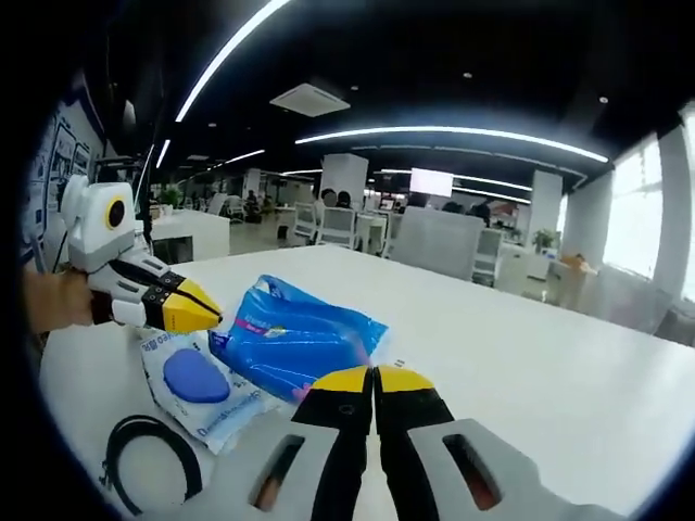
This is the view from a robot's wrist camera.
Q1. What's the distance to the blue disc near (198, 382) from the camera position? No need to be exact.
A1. 18 cm

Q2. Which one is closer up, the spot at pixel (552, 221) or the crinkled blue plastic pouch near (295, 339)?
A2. the crinkled blue plastic pouch near (295, 339)

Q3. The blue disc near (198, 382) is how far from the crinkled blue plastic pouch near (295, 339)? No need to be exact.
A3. 17 cm

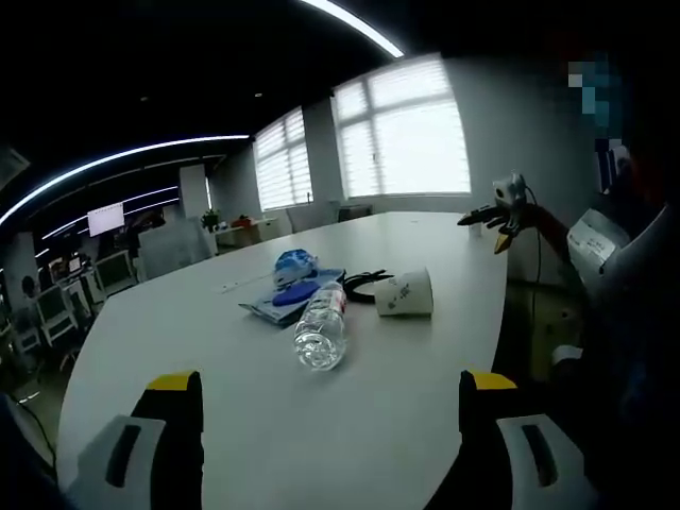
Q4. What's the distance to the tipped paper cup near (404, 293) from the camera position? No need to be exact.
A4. 31 cm

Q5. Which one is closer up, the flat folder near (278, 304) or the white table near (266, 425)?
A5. the white table

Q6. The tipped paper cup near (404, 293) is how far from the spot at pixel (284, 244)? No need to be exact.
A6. 84 cm

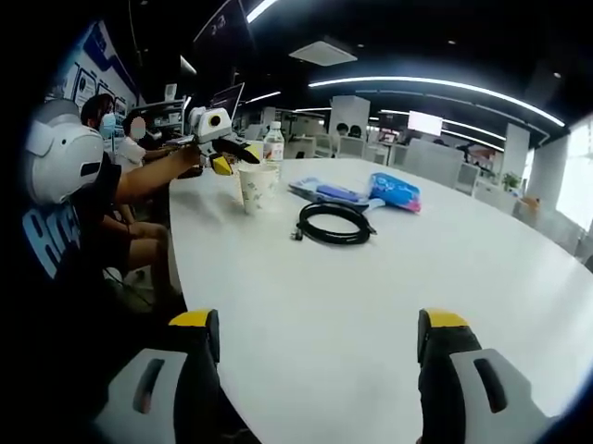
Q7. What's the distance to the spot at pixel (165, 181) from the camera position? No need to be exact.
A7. 35 cm

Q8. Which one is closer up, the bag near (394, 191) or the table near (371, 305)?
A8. the table

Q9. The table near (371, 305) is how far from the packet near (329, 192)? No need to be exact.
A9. 31 cm

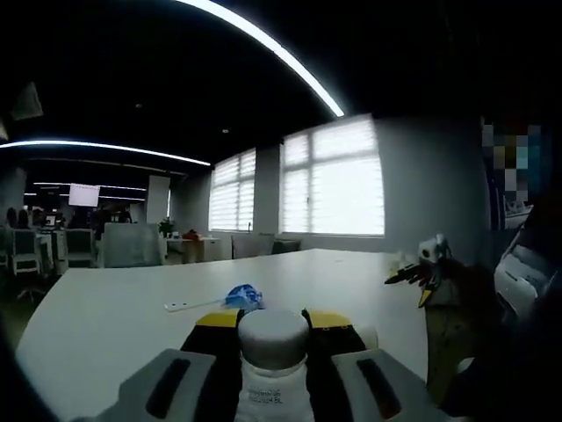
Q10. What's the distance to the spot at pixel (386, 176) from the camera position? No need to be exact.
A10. 207 cm

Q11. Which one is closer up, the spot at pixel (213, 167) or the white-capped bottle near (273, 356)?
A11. the white-capped bottle near (273, 356)

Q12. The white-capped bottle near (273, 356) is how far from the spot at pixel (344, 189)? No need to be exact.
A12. 267 cm

